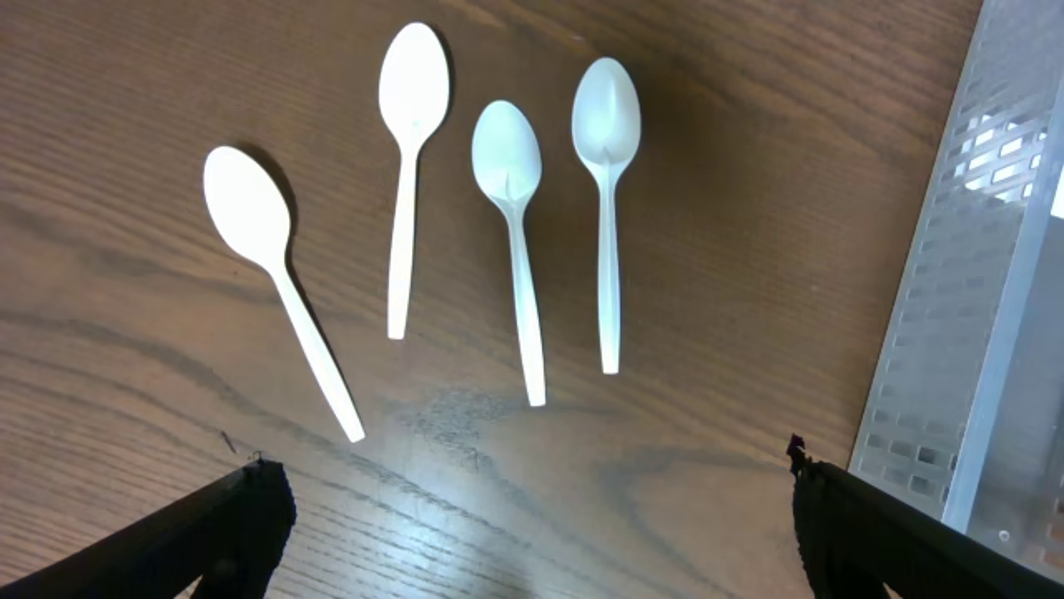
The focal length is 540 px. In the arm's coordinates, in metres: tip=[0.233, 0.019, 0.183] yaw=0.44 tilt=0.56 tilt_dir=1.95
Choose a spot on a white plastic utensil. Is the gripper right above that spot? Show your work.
White plastic utensil: at (607, 100)
Going straight down, the gripper lands at: (519, 399)
Gap right in the picture ≈ 0.045 m
Gap up in the picture ≈ 0.161 m
Picture right, in the arm's axes = (cos(yaw), sin(yaw)) = (cos(0.44), sin(0.44)) = (0.905, 0.426)
Picture up, in the arm's axes = (-sin(yaw), cos(yaw)) = (-0.426, 0.905)
Move = gap right · picture right + gap up · picture up = 0.045 · (0.905, 0.426) + 0.161 · (-0.426, 0.905) = (-0.028, 0.165) m
Target = tip + move = (0.233, 0.019) + (-0.028, 0.165) = (0.205, 0.184) m
Distance to move = √((-0.028)² + 0.165²) = 0.167 m
Lined up (within 0.02 m)? 0.167 ≥ 0.02, so no
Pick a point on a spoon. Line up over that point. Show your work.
Spoon: at (245, 200)
Going straight down, the gripper lands at: (519, 399)
Gap right in the picture ≈ -0.146 m
Gap up in the picture ≈ 0.103 m
Picture right, in the arm's axes = (cos(yaw), sin(yaw)) = (cos(0.44), sin(0.44)) = (0.905, 0.426)
Picture up, in the arm's axes = (-sin(yaw), cos(yaw)) = (-0.426, 0.905)
Move = gap right · picture right + gap up · picture up = -0.146 · (0.905, 0.426) + 0.103 · (-0.426, 0.905) = (-0.176, 0.031) m
Target = tip + move = (0.233, 0.019) + (-0.176, 0.031) = (0.057, 0.050) m
Distance to move = √((-0.176)² + 0.031²) = 0.179 m
Lined up to begin with (within 0.02 m)? 0.179 ≥ 0.02, so no
